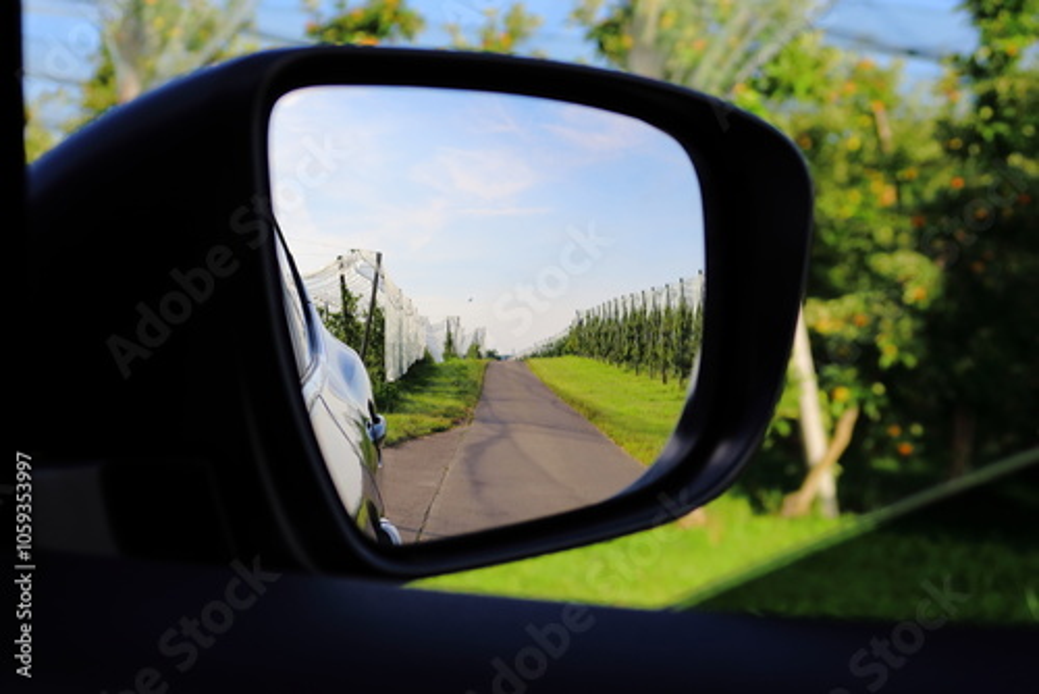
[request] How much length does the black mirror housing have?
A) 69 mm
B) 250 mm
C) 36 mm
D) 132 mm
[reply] B) 250 mm
